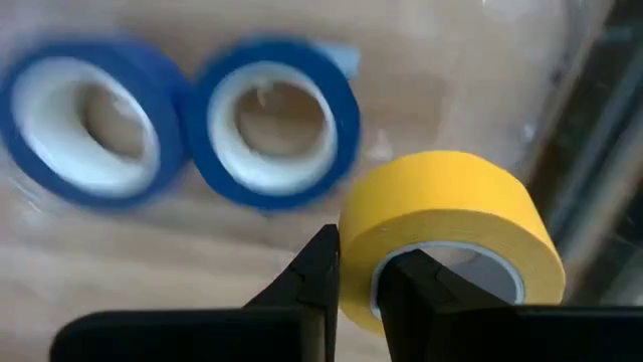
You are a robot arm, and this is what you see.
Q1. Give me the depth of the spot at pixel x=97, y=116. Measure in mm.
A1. 136 mm

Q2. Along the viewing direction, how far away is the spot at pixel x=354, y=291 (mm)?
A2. 94 mm

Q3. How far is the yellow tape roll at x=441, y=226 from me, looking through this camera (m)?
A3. 0.08 m

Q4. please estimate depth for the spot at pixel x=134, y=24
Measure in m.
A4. 0.12 m

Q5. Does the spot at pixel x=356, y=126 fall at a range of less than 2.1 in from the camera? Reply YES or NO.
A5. NO

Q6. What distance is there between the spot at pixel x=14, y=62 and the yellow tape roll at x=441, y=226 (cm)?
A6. 14 cm

